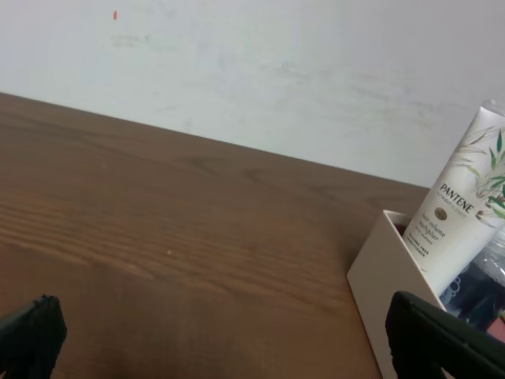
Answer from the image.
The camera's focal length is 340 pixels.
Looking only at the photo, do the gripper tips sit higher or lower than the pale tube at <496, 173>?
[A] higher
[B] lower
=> B
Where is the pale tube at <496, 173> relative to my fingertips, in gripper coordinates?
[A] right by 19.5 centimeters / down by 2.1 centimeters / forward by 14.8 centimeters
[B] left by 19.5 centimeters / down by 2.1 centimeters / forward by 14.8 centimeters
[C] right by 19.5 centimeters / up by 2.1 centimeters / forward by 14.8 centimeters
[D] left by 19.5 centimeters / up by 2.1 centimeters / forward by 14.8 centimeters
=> A
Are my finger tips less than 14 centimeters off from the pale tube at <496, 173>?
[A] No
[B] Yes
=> A
